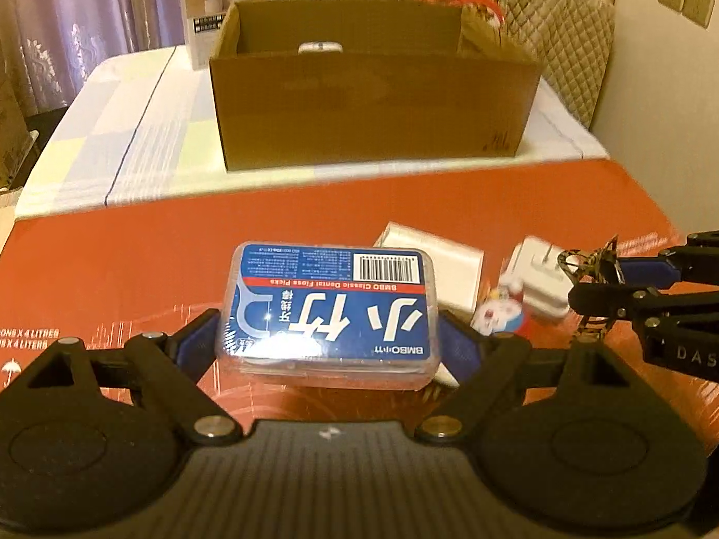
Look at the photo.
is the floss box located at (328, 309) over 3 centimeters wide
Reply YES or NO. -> YES
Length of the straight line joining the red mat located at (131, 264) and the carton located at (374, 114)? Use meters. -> 0.261 meters
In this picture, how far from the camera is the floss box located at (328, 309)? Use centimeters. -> 13.8 centimeters
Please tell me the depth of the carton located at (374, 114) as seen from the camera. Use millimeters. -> 361 millimeters
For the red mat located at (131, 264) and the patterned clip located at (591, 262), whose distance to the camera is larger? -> the red mat
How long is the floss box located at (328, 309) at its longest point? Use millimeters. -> 80 millimeters
